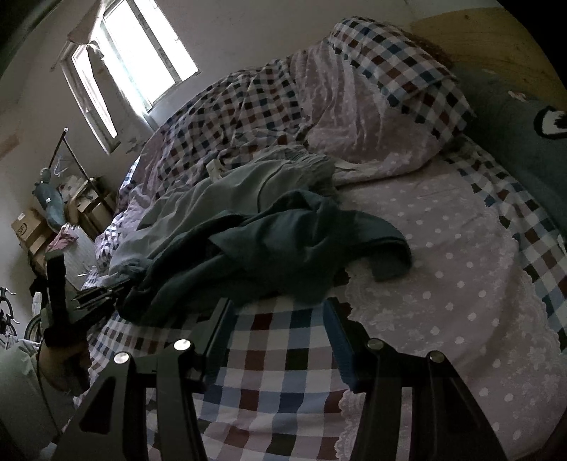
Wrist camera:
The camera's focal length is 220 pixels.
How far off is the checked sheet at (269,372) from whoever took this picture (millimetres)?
203 mm.

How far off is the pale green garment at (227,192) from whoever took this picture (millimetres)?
404 mm.

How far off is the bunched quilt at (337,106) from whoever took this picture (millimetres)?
431 mm.

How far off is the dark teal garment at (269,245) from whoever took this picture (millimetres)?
245 mm.

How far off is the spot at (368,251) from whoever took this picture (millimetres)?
251 mm.

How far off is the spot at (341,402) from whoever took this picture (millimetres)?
146 mm.

